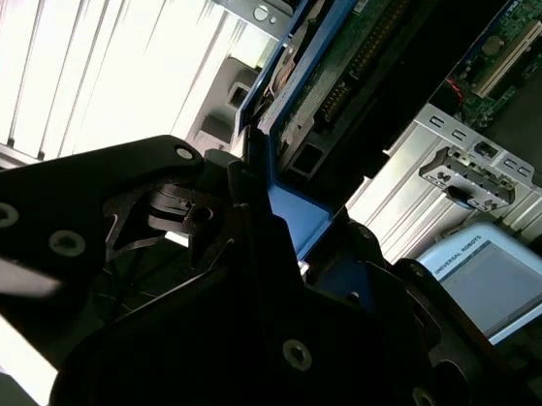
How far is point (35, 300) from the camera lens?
0.213ft

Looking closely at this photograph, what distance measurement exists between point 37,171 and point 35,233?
18 mm

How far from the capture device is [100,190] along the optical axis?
0.082 metres

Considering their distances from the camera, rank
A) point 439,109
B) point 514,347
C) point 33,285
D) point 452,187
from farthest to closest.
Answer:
point 514,347 → point 452,187 → point 439,109 → point 33,285

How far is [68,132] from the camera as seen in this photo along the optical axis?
1.570 ft

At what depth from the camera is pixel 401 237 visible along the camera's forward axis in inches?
22.50

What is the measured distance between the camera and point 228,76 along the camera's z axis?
43.8 centimetres

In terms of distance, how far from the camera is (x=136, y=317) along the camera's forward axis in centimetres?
6.8

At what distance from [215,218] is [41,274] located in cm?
5.6

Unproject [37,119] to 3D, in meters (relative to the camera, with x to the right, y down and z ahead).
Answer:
(-0.296, -0.106, 0.470)

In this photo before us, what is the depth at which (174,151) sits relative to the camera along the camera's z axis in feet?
0.349

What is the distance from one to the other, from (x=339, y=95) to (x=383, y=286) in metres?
0.059

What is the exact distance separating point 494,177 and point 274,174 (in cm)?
32.3

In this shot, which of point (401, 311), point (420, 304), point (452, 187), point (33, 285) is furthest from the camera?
point (452, 187)

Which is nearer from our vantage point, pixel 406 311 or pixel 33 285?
pixel 33 285

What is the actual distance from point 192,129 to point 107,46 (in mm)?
134

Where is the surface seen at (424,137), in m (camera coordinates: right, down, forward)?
(0.193, -0.083, 0.488)

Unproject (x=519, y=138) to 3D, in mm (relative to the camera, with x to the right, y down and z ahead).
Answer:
(256, -67, 400)

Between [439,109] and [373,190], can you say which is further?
[373,190]

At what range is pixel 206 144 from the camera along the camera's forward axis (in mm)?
475

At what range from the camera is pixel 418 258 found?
1.821 feet

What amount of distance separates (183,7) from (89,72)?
0.451 feet
